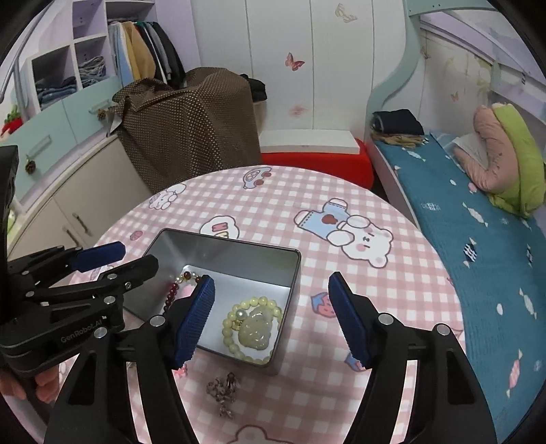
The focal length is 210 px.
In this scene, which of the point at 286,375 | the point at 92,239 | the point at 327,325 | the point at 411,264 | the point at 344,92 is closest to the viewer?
the point at 286,375

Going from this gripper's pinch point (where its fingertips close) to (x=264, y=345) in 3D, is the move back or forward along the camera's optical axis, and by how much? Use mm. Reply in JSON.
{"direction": "forward", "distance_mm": 39}

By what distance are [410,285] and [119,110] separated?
1.11m

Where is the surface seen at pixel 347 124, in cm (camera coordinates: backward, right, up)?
(-130.0, 55.9, 72.8)

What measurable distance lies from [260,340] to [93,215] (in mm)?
860

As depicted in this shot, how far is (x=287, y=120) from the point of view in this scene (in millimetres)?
1355

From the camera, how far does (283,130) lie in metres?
1.39

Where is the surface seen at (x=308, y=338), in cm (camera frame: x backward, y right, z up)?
(-17.6, 3.7, -10.4)

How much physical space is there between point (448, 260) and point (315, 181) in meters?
0.56

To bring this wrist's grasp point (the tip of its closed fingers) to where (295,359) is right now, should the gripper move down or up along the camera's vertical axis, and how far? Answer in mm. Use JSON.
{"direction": "down", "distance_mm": 82}

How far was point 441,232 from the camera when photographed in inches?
22.74

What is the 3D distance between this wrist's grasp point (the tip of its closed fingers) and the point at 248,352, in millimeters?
90

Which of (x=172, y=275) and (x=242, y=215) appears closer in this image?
(x=172, y=275)

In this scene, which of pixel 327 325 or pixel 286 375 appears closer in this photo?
pixel 286 375

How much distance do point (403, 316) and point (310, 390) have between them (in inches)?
4.68

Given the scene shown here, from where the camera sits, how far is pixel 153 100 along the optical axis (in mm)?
640

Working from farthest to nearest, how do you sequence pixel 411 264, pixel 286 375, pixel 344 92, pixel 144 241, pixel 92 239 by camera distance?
pixel 344 92
pixel 92 239
pixel 144 241
pixel 411 264
pixel 286 375

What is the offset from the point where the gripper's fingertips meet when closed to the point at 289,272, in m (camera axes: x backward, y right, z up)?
(-0.061, 0.018, -0.005)

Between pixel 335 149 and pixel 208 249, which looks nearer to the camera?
pixel 208 249

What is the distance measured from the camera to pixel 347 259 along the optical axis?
0.23 metres

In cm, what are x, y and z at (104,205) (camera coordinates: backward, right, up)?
(-70.0, -70.3, 9.3)

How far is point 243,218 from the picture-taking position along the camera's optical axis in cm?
30.1

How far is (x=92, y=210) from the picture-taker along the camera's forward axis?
63.3 centimetres

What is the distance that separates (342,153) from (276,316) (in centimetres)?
118.2

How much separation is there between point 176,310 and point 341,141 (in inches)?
52.46

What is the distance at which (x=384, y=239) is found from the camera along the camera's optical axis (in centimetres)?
24.4

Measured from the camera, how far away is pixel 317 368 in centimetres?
15.3
